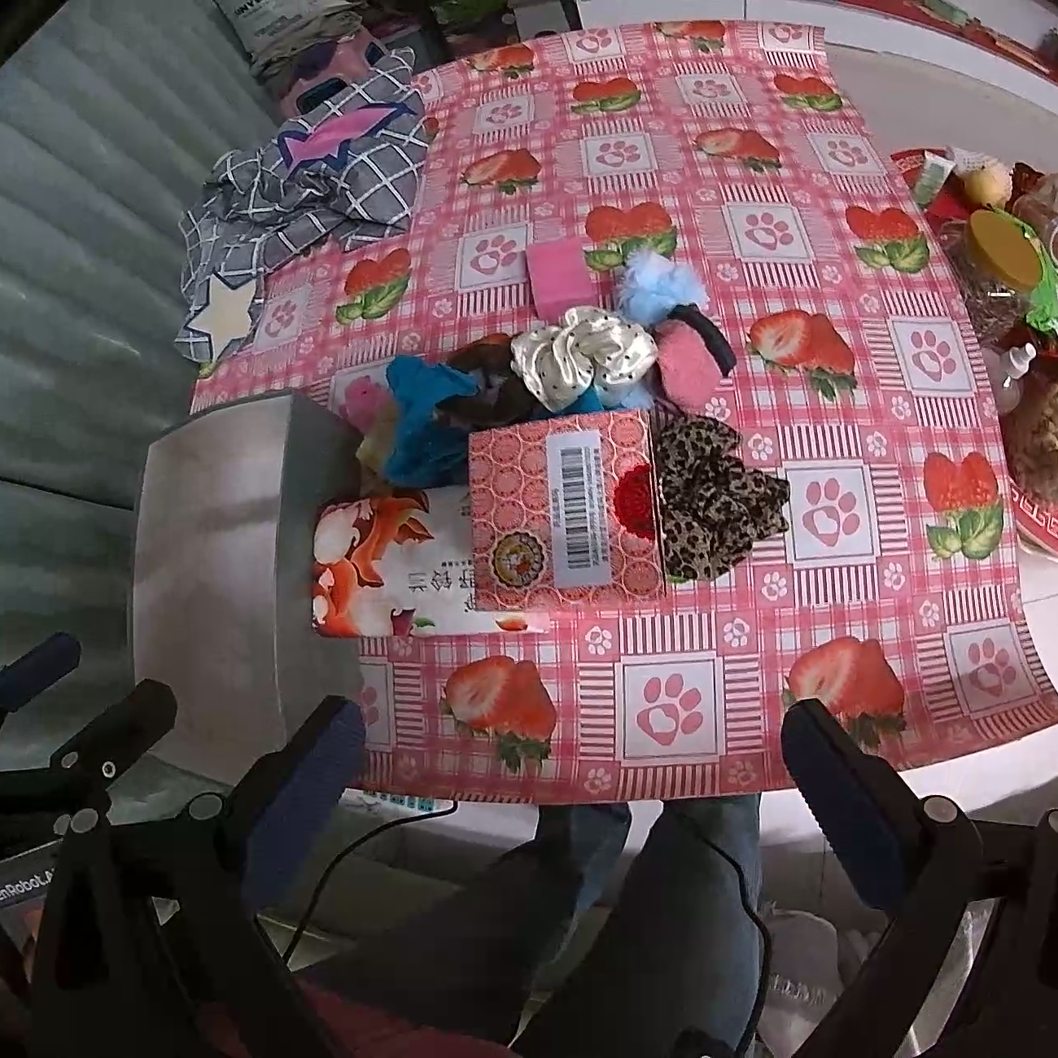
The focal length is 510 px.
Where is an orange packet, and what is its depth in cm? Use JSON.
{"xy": [386, 562], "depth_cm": 30.2}
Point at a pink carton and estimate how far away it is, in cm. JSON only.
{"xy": [566, 509], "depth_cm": 19.8}
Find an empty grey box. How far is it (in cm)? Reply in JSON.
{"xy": [207, 570], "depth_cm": 29.8}
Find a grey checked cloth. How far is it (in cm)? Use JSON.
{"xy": [305, 196], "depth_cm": 37.8}
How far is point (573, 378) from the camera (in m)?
0.278
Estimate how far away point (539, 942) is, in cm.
36.7
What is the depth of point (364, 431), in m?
0.391
